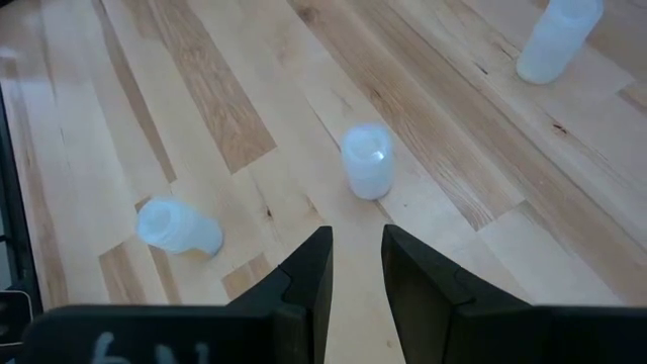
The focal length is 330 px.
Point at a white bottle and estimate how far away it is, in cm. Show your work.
Pixel: (569, 19)
Opposite edges: (537, 22), (577, 49)
Size in the image = √((577 - 537)² + (49 - 22)²) = 48 px
Physical size ≈ 3.4 cm
Depth = focal length × physical size / size in the image = 330 × 3.4 / 48 = 23.4 cm
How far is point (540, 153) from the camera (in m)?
0.25
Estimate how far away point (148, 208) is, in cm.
21.4
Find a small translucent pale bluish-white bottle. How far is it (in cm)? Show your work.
Pixel: (367, 146)
Opposite edges: (343, 164), (393, 160)
Size in the image = √((393 - 343)² + (164 - 160)²) = 50 px
Physical size ≈ 3.1 cm
Depth = focal length × physical size / size in the image = 330 × 3.1 / 50 = 20.5 cm
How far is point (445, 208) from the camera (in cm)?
24.4
